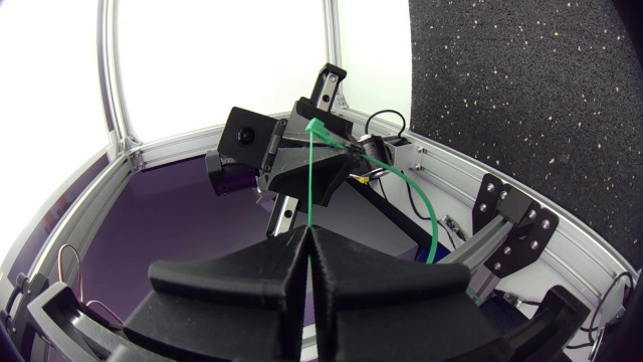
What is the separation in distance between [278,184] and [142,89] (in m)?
0.70

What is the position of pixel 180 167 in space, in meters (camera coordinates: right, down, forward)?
(-1.750, -0.030, 2.683)

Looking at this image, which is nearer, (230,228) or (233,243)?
(233,243)

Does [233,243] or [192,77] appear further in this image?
[233,243]

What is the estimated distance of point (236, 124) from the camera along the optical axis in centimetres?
18.6

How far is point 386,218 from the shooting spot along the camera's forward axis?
1.78 m

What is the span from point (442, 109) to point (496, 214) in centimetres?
22.7

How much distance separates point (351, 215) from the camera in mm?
1845

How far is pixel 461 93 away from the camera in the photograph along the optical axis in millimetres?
327

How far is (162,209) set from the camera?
2.03 m

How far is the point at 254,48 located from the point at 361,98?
0.37m

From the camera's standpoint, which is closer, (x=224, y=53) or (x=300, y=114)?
(x=300, y=114)

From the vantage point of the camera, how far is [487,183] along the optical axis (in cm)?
28.8

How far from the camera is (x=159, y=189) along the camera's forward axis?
2402 mm

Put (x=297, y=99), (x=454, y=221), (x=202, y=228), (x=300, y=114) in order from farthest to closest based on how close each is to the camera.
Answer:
(x=202, y=228)
(x=297, y=99)
(x=454, y=221)
(x=300, y=114)

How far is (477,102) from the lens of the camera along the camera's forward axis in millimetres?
300

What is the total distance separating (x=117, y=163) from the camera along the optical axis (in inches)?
18.60

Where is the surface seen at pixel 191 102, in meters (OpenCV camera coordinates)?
(-0.384, -0.215, 0.633)

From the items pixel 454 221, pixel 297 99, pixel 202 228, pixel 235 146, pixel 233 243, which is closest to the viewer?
pixel 235 146

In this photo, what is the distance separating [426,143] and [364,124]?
0.23 meters

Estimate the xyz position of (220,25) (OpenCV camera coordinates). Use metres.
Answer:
(-0.287, -0.452, 0.572)

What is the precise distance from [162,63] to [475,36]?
2.632ft

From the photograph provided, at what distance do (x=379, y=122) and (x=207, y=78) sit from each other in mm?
533
